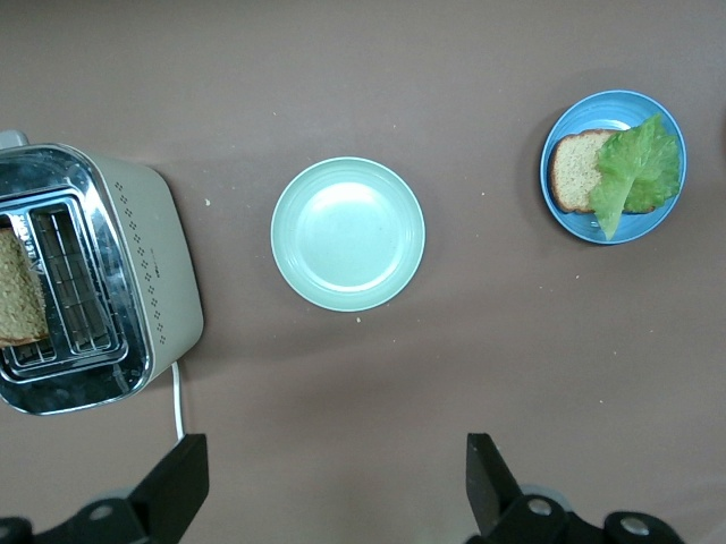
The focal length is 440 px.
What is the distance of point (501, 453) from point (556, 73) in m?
0.537

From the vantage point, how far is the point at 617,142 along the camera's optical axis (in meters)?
0.561

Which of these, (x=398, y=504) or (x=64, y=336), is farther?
(x=398, y=504)

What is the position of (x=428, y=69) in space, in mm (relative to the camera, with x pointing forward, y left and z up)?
(566, -80, 268)

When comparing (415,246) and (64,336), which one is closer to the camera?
(64,336)

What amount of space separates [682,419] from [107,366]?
767mm

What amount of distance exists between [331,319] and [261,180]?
0.206m

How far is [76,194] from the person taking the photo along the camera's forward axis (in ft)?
1.278

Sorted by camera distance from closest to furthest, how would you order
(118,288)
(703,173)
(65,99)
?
(118,288)
(65,99)
(703,173)

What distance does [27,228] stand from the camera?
15.37 inches

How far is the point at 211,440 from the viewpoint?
2.027ft

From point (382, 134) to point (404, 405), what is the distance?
0.374 meters

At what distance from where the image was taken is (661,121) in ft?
1.874

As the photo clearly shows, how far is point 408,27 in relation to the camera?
558 millimetres

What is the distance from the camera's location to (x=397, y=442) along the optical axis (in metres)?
0.633

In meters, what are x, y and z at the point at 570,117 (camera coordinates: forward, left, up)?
(0.569, -0.265, 0.208)

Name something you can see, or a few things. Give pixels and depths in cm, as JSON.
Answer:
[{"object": "toaster", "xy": [92, 290], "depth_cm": 42.2}]

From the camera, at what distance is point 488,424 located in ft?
2.087
